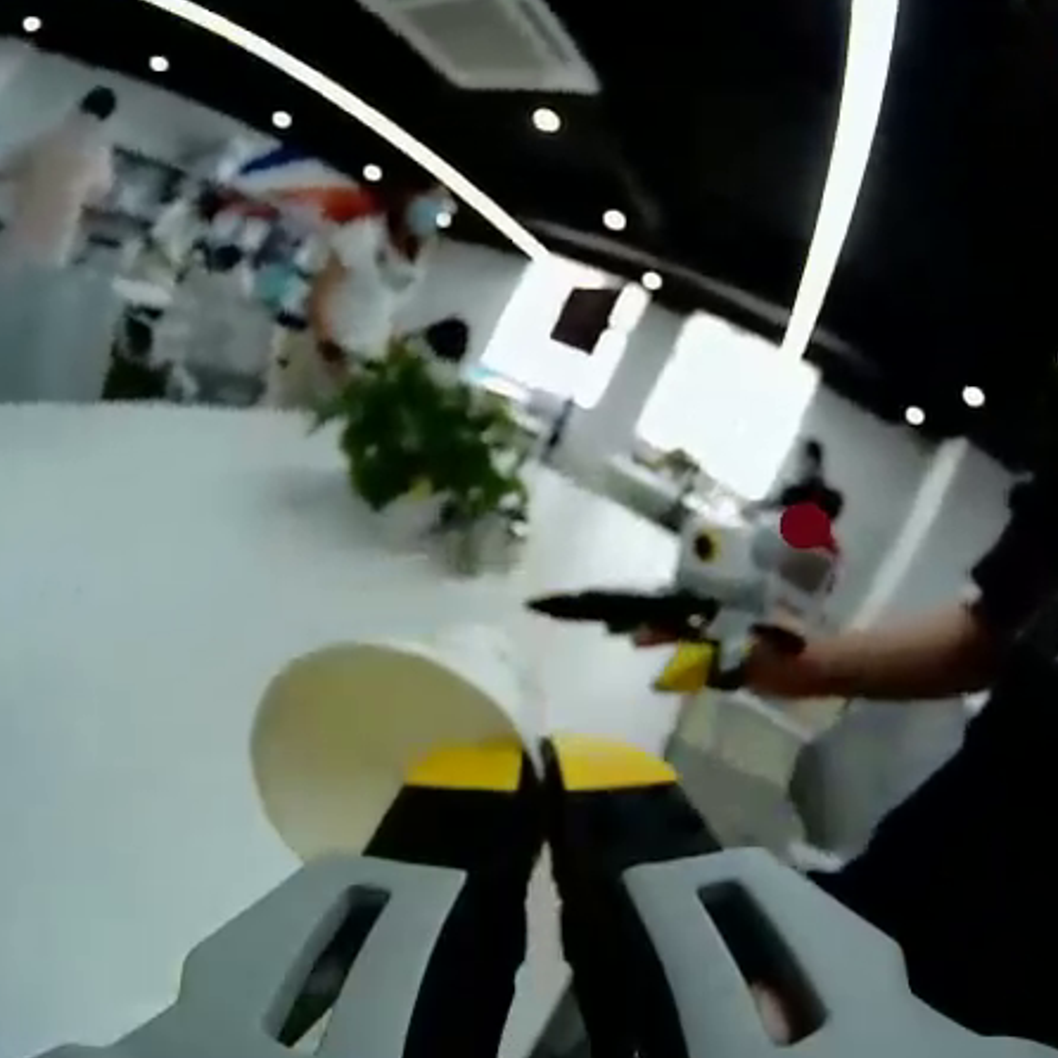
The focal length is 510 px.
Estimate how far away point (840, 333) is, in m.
3.806
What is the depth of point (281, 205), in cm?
392.6
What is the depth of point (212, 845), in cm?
25.7
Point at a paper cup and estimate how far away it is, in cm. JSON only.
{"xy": [357, 712], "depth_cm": 9.6}
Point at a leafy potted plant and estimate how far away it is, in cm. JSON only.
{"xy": [423, 435], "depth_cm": 75.0}
